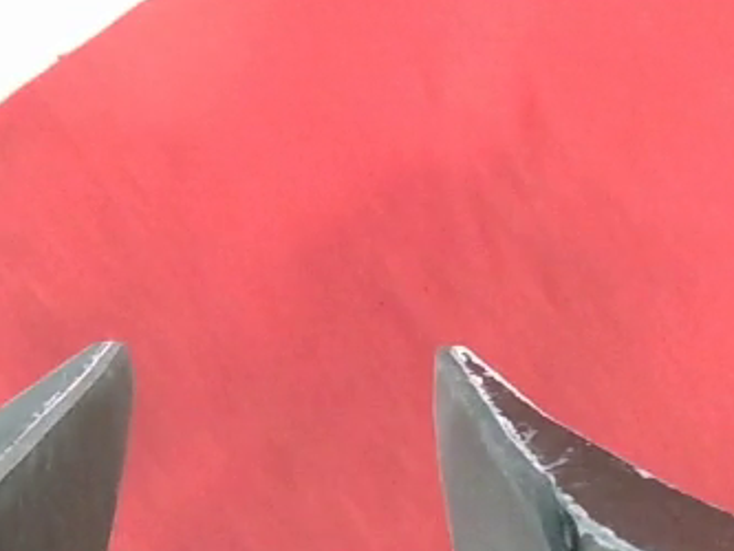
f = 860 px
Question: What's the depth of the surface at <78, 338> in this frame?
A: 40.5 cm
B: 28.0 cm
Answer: B: 28.0 cm

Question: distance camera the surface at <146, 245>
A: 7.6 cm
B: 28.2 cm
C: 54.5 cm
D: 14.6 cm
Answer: B: 28.2 cm

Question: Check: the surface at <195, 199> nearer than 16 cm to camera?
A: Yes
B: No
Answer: B: No

